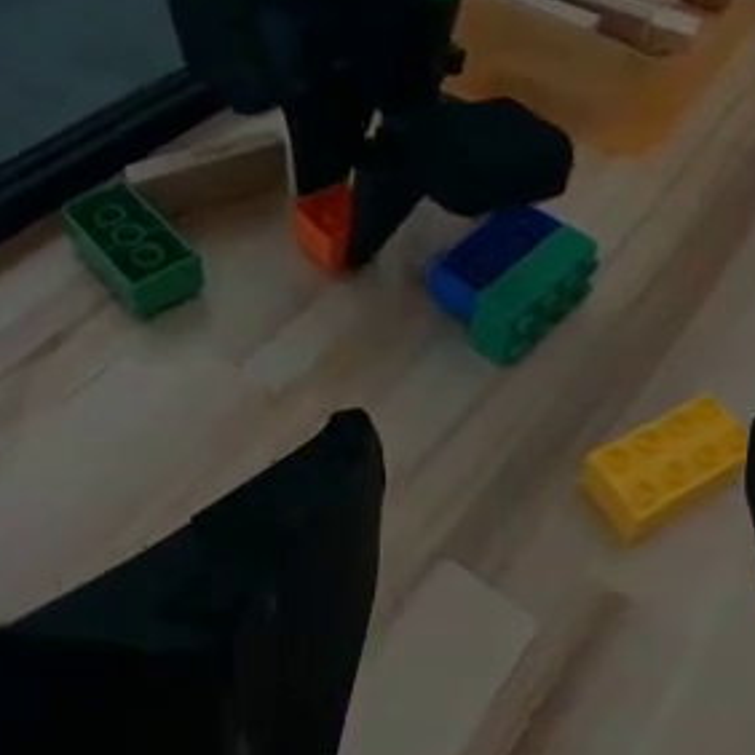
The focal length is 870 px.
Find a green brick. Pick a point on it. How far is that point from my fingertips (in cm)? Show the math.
Where the fingertips would meet: pixel (576, 461), depth ≈ 11.0 cm
Green brick: pixel (129, 244), depth ≈ 37.1 cm
Forward = object depth - fingertip depth = 37.1 - 11.0 = 26.1 cm
Right of the fingertips ≈ -16.7 cm
Down from the fingertips ≈ -4.7 cm
Straight-line distance = √(forward² + right² + down²) = √(26.1² + (-16.7)² + (-4.7)²) = 31.3 cm
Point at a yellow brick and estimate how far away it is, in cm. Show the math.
Position in the image: (678, 459)
Edge pixels: (644, 427), (691, 502)
Size in the image = √((691 - 644)² + (502 - 427)²) = 89 px
Physical size ≈ 3.3 cm
Depth = focal length × physical size / size in the image = 870 × 3.3 / 89 = 32.3 cm
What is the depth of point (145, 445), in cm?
33.0
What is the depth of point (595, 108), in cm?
47.8
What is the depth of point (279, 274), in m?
0.40
